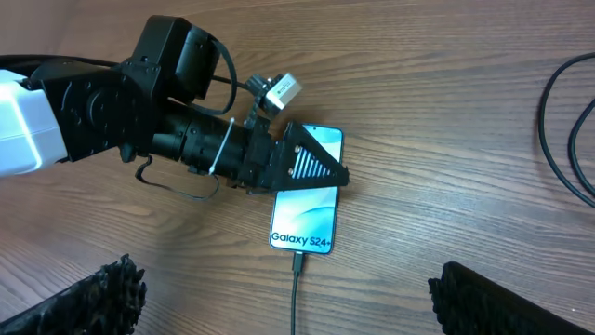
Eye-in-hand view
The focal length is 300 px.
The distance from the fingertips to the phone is 10.8in.
